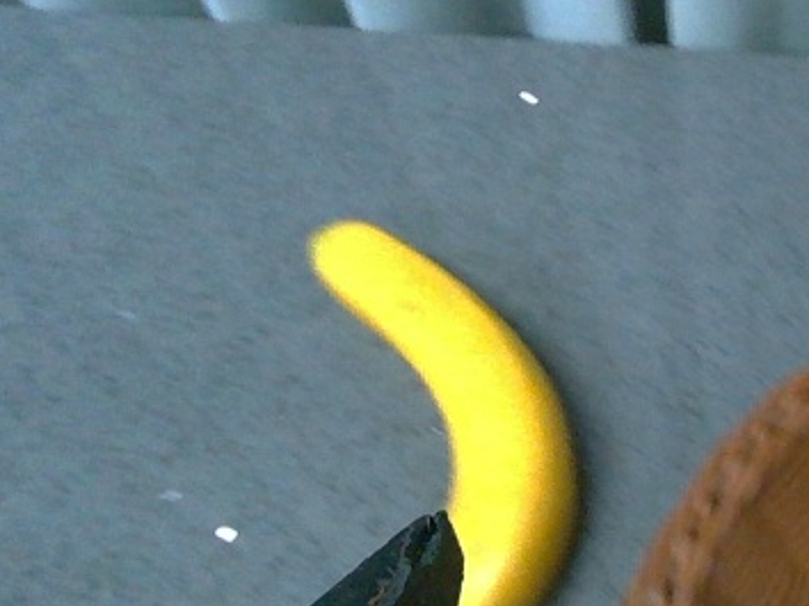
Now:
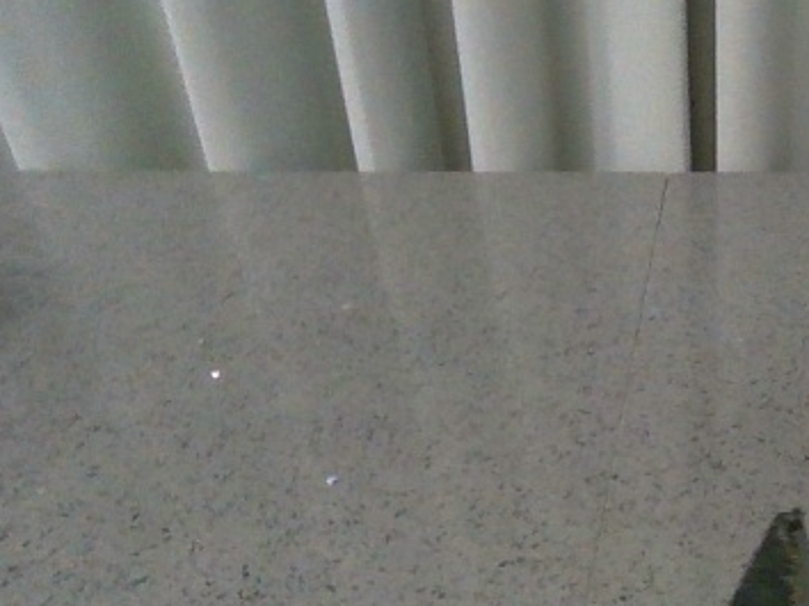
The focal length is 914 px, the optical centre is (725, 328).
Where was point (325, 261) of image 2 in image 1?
[119, 224]
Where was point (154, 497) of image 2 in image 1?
out of view
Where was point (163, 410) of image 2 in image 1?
out of view
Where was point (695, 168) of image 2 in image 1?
[644, 38]
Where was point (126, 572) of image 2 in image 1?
out of view
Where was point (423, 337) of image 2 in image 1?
[198, 399]
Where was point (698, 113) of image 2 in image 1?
out of view
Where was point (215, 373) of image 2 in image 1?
out of view
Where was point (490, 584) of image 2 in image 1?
out of view
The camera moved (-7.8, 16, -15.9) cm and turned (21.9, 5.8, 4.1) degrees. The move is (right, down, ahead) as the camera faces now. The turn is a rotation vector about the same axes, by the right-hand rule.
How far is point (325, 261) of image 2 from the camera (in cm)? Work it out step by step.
In image 1: (119, 224)
Lens distortion: too large to triangulate
Depth ≈ 51.7 cm
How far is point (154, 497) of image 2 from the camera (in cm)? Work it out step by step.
In image 1: out of view, so can't triangulate
Depth ≈ 34.1 cm
